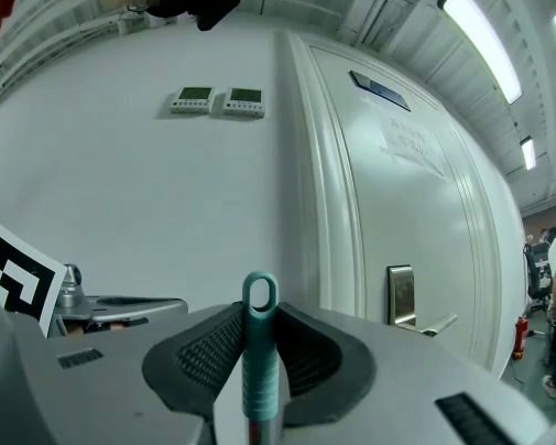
> Measure the straight-line distance from the surface at 204,105 to the surface at 145,251.
A. 30 centimeters B. 15 centimeters
A. 30 centimeters
> Measure the straight-line distance from the surface at 141,139 to the surface at 350,228.
A. 28 centimeters B. 42 centimeters C. 92 centimeters D. 62 centimeters
B. 42 centimeters
> Measure the straight-line distance from the surface at 139,254 to the surface at 291,104.
A. 73 centimeters B. 43 centimeters C. 25 centimeters D. 15 centimeters
B. 43 centimeters
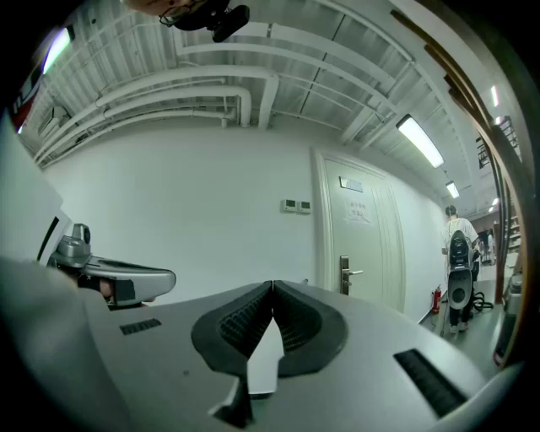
> Measure the straight-line distance from the surface at 234,170 to the surface at 222,222.
A. 38 centimeters B. 70 centimeters
A. 38 centimeters
> Measure the straight-line distance from the surface at 374,223 to the surface at 356,242.
A. 52 centimeters B. 34 centimeters C. 119 centimeters D. 78 centimeters
B. 34 centimeters
> Measure the straight-line distance from the surface at 369,165 to the surface at 189,120.
A. 200 centimeters B. 142 centimeters
A. 200 centimeters
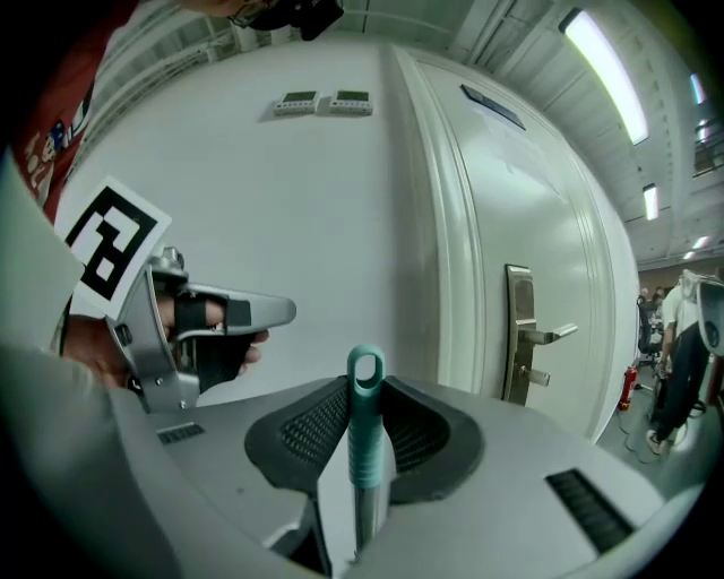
> Measure the straight-line distance from the surface at 386,287 to the surface at 508,288.
A. 13 centimeters B. 24 centimeters
B. 24 centimeters
> Measure the straight-line distance from the surface at 477,191 to the surface at 334,326.
A. 23 centimeters B. 57 centimeters C. 91 centimeters D. 36 centimeters
D. 36 centimeters
> Measure the straight-line distance from the surface at 351,193 to the surface at 356,178.
A. 3 centimeters B. 2 centimeters C. 1 centimeter
A. 3 centimeters
